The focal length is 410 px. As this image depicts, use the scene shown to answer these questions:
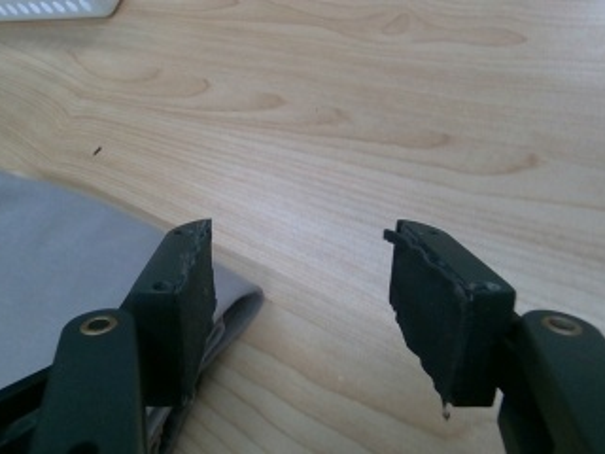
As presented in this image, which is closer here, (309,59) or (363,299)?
(363,299)

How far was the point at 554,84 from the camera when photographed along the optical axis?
0.175m

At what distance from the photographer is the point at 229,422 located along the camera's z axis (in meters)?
0.156

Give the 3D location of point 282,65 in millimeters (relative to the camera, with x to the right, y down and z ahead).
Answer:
(-11, -88, 222)

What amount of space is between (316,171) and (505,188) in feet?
0.252

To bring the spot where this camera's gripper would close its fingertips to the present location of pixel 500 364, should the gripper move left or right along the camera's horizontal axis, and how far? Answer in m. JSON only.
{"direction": "right", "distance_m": 0.035}

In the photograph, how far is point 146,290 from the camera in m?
0.070

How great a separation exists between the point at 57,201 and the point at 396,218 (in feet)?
0.550

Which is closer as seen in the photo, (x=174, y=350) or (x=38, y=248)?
(x=174, y=350)

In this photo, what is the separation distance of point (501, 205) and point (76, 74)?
0.278 m

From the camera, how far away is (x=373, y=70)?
204 mm

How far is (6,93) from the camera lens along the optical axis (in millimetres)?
293

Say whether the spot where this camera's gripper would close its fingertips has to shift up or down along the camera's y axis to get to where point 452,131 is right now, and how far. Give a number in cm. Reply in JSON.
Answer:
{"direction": "up", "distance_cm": 4.7}

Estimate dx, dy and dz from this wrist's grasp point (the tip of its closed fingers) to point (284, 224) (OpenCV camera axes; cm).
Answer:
(-0.8, -0.8, 7.1)

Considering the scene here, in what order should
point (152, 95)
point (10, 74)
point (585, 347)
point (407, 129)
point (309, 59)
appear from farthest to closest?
point (10, 74)
point (152, 95)
point (309, 59)
point (407, 129)
point (585, 347)

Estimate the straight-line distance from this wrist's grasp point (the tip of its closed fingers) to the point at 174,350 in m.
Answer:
0.049

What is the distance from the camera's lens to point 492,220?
0.161 meters

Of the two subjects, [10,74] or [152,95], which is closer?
[152,95]

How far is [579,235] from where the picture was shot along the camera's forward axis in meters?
0.151

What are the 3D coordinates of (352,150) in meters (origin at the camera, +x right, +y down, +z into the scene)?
(0.022, -0.035, 0.189)

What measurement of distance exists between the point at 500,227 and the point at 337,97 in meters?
0.096

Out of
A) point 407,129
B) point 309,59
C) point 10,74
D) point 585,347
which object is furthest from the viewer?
point 10,74

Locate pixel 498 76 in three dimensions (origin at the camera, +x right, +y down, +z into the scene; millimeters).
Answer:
(84, -65, 184)

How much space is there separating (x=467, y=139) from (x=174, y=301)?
14.8 centimetres

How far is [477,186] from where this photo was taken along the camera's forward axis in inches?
6.60

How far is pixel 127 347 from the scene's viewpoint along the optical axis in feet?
0.199

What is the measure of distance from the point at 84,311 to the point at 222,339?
0.203ft
